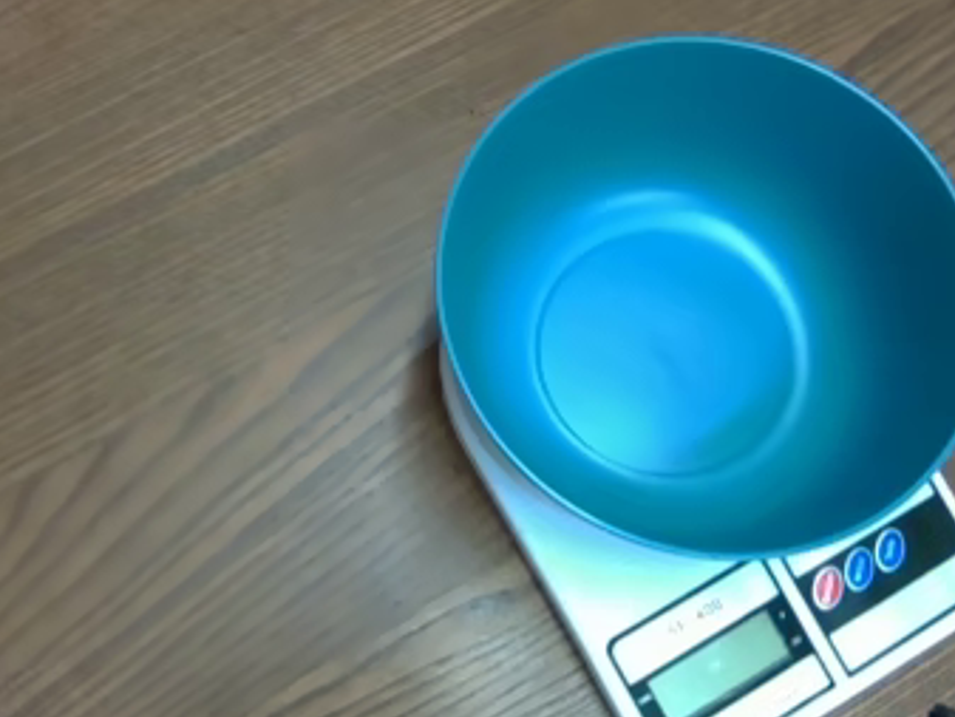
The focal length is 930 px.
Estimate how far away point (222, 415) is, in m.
0.360
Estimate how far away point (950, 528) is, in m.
0.345
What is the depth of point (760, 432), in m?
0.329
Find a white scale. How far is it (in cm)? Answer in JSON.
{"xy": [732, 647], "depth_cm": 32.9}
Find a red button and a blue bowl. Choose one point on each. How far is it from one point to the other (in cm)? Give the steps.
Red button: at (826, 588), depth ≈ 33.7 cm
Blue bowl: at (718, 304), depth ≈ 33.9 cm
Difference across the image ≈ 11.1 cm
Depth difference = 33.9 - 33.7 = 0.2 cm
Straight-line distance = √(difference across the image² + depth difference²) = √(11.1² + 0.2²) = 11.1 cm
